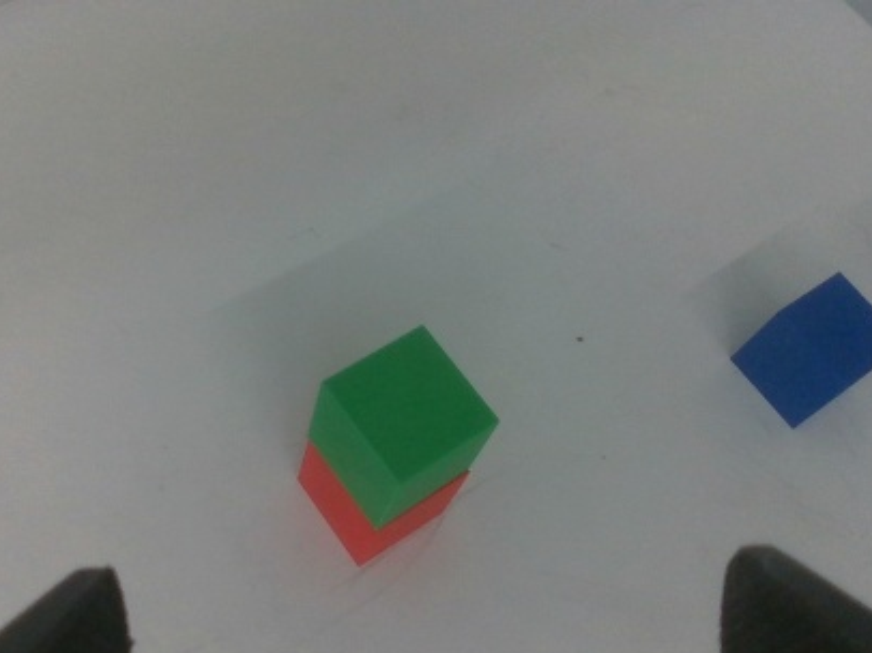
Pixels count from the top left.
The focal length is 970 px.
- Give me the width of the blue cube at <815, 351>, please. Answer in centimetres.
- 7.2 cm
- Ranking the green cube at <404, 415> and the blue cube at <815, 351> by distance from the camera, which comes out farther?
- the blue cube
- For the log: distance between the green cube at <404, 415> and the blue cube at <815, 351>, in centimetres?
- 24.7 cm
